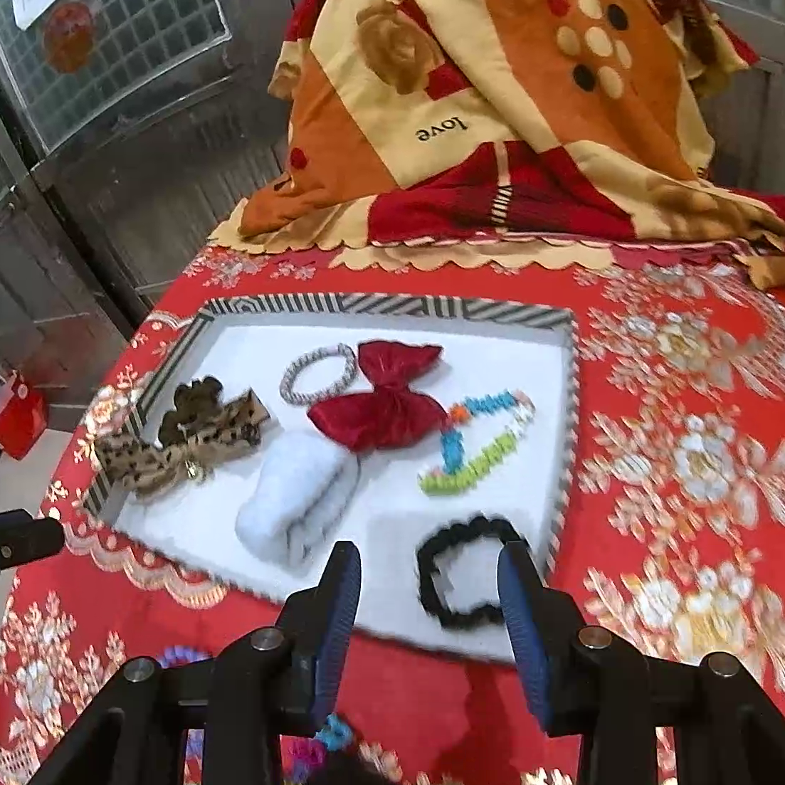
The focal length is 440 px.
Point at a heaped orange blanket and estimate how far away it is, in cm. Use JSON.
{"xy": [471, 87], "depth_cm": 37.5}
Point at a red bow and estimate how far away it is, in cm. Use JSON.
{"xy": [391, 415], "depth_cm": 27.4}
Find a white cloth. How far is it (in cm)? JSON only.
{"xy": [309, 477], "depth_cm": 24.3}
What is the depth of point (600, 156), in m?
0.346
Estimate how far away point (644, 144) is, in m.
0.354
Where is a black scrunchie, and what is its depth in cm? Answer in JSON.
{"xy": [451, 537], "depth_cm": 23.4}
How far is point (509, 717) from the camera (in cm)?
19.0
